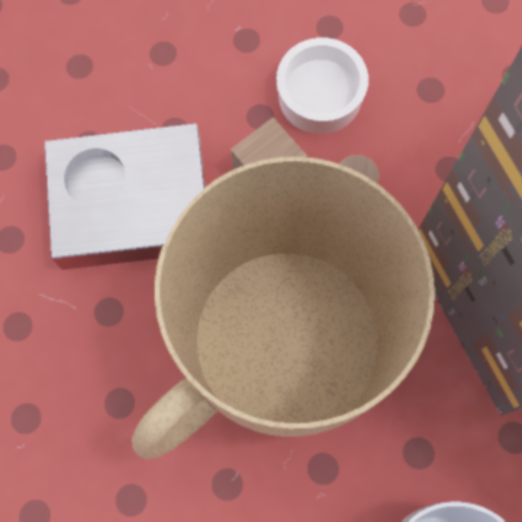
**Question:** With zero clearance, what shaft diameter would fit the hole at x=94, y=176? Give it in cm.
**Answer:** 2.9

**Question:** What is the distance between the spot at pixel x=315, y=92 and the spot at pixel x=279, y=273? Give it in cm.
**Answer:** 9.4

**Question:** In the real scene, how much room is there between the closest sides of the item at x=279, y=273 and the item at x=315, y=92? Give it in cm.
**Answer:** 5.9

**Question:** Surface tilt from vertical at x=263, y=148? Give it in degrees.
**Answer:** 90

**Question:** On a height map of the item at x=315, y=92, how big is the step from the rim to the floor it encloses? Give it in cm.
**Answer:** 1.3

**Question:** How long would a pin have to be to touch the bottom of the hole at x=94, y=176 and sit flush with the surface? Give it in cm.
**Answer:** 0.9

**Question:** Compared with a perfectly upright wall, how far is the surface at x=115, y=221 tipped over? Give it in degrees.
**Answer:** 90

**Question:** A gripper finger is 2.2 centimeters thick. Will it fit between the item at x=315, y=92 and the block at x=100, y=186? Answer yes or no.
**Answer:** Yes

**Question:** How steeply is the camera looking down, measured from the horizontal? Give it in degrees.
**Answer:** 75

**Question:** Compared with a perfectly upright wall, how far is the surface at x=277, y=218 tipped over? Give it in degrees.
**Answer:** 3

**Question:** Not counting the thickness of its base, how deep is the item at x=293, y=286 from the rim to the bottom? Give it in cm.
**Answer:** 10.2

